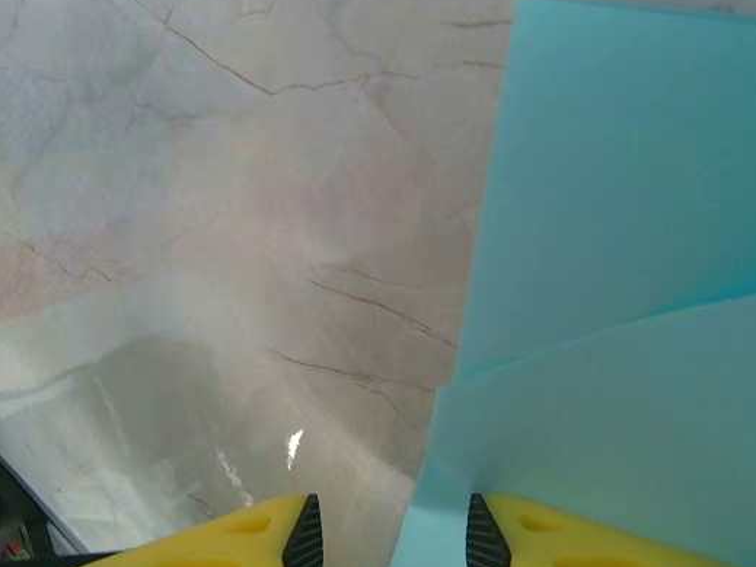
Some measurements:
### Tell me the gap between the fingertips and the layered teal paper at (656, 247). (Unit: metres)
0.059

